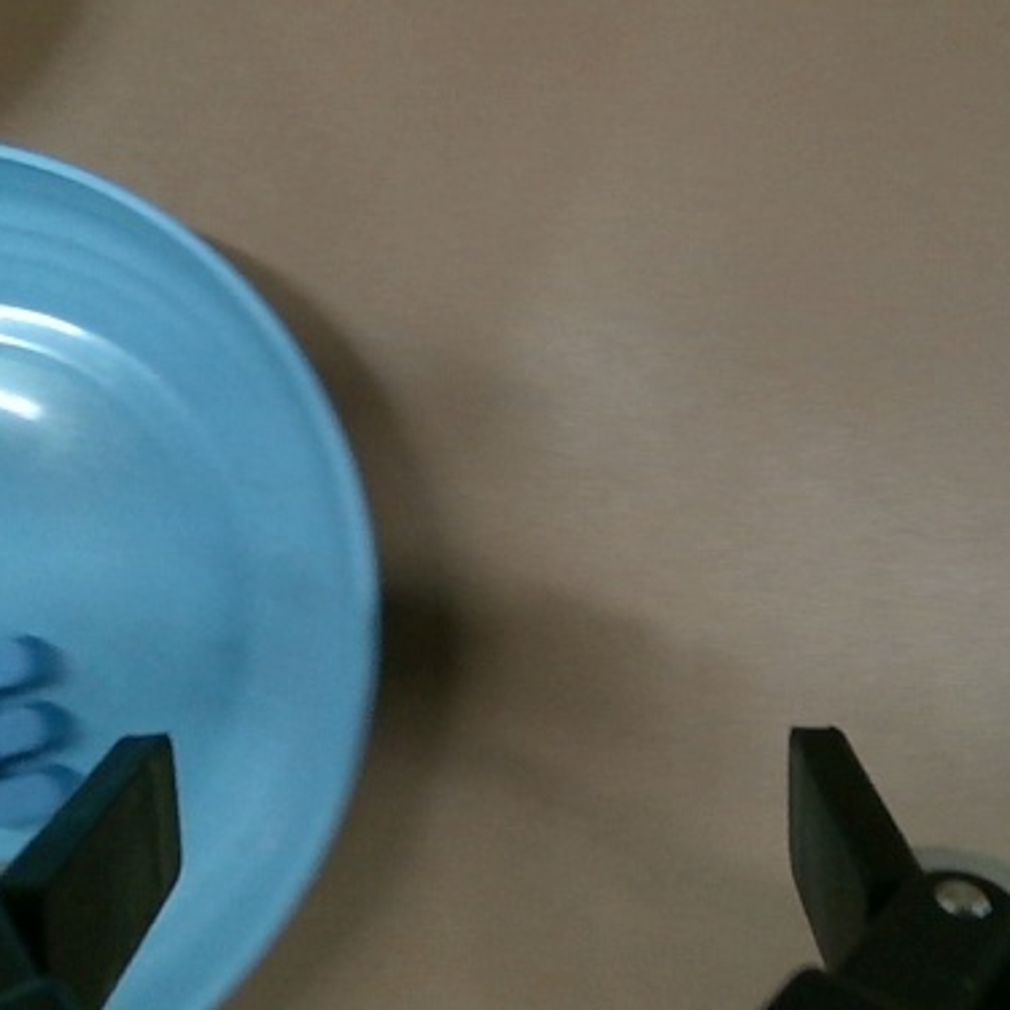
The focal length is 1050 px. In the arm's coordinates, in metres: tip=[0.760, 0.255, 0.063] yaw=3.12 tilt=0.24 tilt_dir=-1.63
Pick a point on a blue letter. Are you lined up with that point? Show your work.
Blue letter: pixel (1, 715)
Spot straight below the gripper: (497, 678)
Offset right in the image: about -0.102 m
Offset up in the image: about -0.004 m
Image right, in the arm's axes = (cos(yaw), sin(yaw)) = (cos(3.12), sin(3.12)) = (-1.000, 0.022)
Image up, in the arm's axes = (-sin(yaw), cos(yaw)) = (-0.022, -1.000)
Move = offset right * image right + offset up * image up = -0.102 * (-1.000, 0.022) + (-0.004) * (-0.022, -1.000) = (0.102, 0.002) m
Target = tip + move = (0.760, 0.255) + (0.102, 0.002) = (0.862, 0.257) m
Distance to move = sqrt(0.102^2 + 0.002^2) = 0.102 m
Lined up (within 0.02 m)? 0.102 >= 0.02, so no
